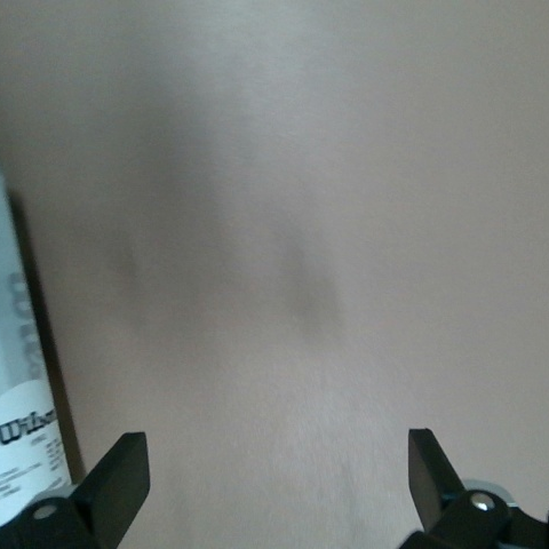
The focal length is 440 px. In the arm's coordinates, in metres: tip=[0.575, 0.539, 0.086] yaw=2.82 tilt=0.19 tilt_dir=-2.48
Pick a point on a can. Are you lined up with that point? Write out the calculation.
Can: at (1, 446)
Spot straight below the gripper: (271, 388)
Gap right in the picture ≈ -0.117 m
Gap up in the picture ≈ -0.010 m
Picture right, in the arm's axes = (cos(yaw), sin(yaw)) = (cos(2.82), sin(2.82)) = (-0.949, 0.316)
Picture up, in the arm's axes = (-sin(yaw), cos(yaw)) = (-0.316, -0.949)
Move = gap right × picture right + gap up × picture up = -0.117 × (-0.949, 0.316) + (-0.010) × (-0.316, -0.949) = (0.114, -0.027) m
New position = tip + move = (0.575, 0.539) + (0.114, -0.027) = (0.689, 0.512) m
Length of the move = √(0.114² + (-0.027)²) = 0.117 m
Lined up (within 0.02 m)? 0.117 ≥ 0.02, so no
